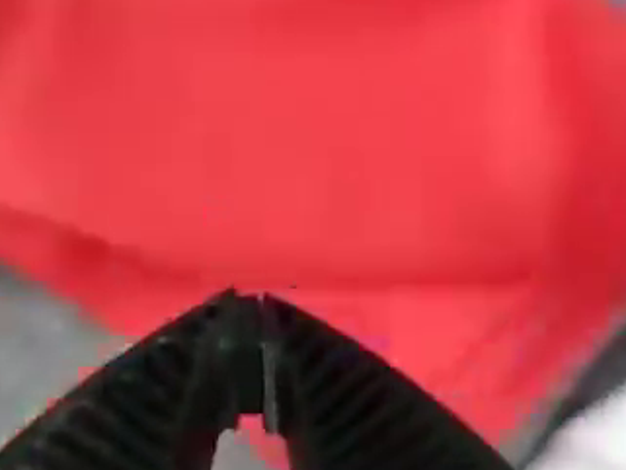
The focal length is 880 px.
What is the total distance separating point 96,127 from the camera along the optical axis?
20.5 centimetres

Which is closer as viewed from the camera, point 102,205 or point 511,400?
point 102,205

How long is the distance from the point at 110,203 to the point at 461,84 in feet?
0.298

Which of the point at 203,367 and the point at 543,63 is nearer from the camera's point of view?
the point at 203,367

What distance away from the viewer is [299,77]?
0.215m

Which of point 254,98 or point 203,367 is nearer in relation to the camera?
point 203,367

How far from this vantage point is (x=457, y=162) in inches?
8.82

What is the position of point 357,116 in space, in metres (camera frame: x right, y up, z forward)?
(0.011, 0.030, 0.220)

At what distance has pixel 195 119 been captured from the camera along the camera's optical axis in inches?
8.34

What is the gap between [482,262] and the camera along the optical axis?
0.231m

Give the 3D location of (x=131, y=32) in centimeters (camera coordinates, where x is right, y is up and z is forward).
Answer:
(-4.2, 4.7, 20.5)

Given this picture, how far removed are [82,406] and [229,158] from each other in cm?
11.7

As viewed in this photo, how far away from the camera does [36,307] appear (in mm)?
236

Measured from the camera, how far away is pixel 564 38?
0.219 m

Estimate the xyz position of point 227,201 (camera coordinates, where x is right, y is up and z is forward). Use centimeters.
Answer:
(-2.1, 0.8, 21.7)

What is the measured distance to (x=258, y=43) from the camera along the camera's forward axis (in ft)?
0.695

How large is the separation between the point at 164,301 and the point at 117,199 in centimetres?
3.2

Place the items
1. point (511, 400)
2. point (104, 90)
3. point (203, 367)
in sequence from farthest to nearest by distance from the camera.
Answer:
point (511, 400), point (104, 90), point (203, 367)

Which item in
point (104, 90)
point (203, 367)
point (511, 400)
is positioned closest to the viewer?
point (203, 367)

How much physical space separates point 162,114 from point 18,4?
4.0 centimetres

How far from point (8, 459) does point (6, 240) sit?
12.5 cm

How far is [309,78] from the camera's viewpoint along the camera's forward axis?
21.6cm

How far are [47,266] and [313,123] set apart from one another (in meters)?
0.075
